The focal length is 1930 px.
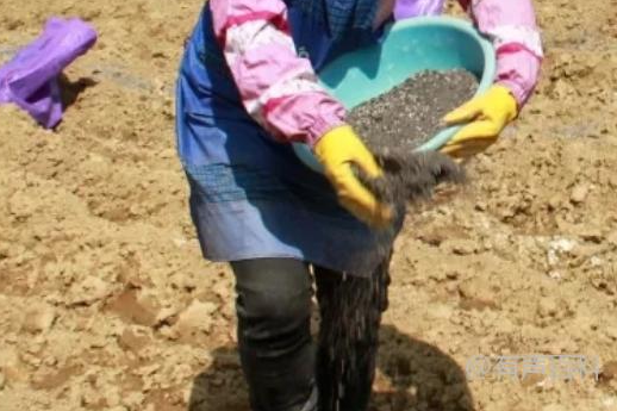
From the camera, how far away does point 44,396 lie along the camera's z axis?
15.9ft

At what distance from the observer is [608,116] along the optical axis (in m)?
7.02

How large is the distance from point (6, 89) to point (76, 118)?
308 millimetres

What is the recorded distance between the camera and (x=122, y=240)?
598 centimetres

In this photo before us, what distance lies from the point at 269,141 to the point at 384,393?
1.38 metres

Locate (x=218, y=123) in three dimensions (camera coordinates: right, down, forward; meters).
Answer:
(-0.18, -0.17, 3.89)

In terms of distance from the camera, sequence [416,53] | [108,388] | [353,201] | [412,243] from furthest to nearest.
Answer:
[412,243], [108,388], [416,53], [353,201]

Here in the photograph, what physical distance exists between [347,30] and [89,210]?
2749mm

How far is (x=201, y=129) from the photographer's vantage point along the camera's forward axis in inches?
154

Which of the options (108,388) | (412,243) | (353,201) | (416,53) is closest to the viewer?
(353,201)

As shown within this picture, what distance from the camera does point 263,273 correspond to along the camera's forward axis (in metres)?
3.84

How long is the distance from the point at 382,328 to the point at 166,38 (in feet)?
10.8

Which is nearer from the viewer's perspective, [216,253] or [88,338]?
[216,253]

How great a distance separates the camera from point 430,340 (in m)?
5.27

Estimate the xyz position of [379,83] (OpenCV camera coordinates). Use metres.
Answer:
(0.15, -0.26, 4.06)

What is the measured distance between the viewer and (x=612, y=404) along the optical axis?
4.94m

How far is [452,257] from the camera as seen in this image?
589 cm

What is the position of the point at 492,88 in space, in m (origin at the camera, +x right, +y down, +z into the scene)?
(0.34, -0.22, 3.57)

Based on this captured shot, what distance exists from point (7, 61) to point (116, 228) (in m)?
1.94

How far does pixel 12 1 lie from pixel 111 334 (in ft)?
12.2

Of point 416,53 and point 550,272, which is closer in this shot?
point 416,53

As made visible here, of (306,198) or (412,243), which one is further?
(412,243)

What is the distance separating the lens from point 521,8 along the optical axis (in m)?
3.77
